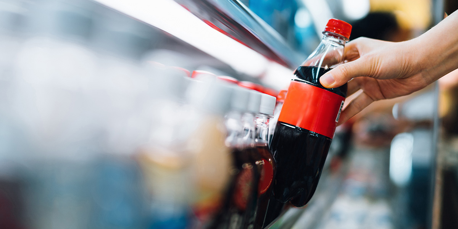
(1) Length of the soda bottle seen at 309,119 (longest side)? Give it in millimetres.
Solution: 223
(2) How far off is the soda bottle seen at 309,119 from whoever took this picture? Give it in millimetres.
Solution: 380
(3) Tell me the width of the soda bottle seen at 309,119 in the real world. Give it in millimetres.
Solution: 68
(4) What's the red label seen at 311,108's width? Give it in millimetres.
Solution: 63
(5) Estimate the distance from the camera to the red label seen at 311,108. Give it in millimetres.
Solution: 378
